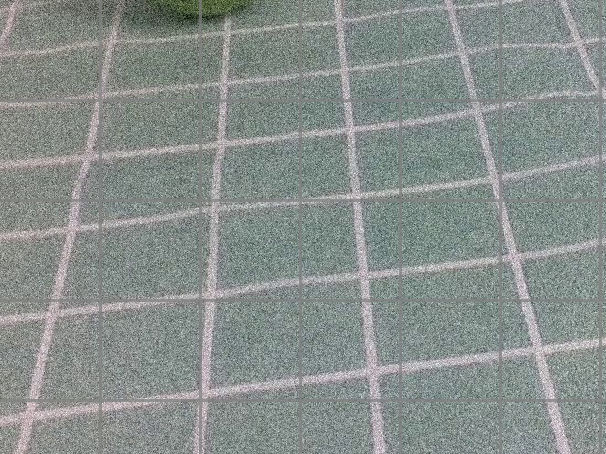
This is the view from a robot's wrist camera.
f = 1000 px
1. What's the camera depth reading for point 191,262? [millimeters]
335 millimeters
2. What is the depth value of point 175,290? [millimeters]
326 millimeters
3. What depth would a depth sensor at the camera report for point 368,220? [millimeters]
337 millimeters
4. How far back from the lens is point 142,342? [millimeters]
311 millimeters
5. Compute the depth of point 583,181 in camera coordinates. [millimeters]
335 millimeters
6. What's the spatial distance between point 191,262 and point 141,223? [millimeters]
30 millimeters
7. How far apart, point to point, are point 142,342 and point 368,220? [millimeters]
84 millimeters
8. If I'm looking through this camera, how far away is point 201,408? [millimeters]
288 millimeters
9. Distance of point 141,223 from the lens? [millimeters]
354 millimeters
